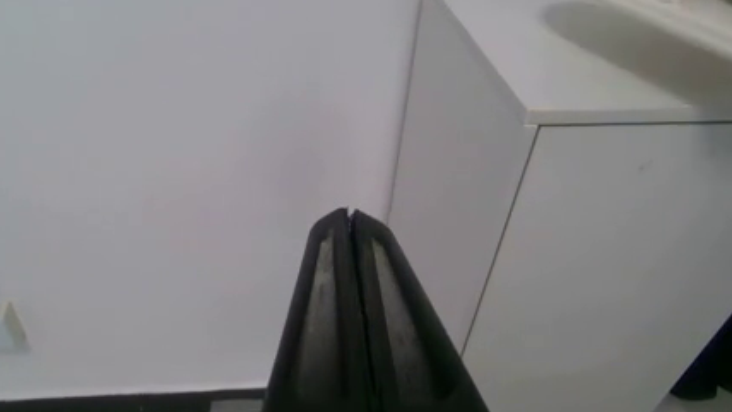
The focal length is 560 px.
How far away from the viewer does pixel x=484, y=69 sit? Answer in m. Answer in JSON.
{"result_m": 0.432}
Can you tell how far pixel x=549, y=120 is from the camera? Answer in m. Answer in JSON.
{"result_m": 0.362}
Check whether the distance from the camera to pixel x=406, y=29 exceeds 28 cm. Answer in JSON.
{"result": true}
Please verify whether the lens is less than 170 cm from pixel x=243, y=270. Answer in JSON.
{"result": true}
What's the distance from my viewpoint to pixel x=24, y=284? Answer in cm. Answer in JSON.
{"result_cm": 76.4}
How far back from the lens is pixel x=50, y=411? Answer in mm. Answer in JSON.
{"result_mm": 952}
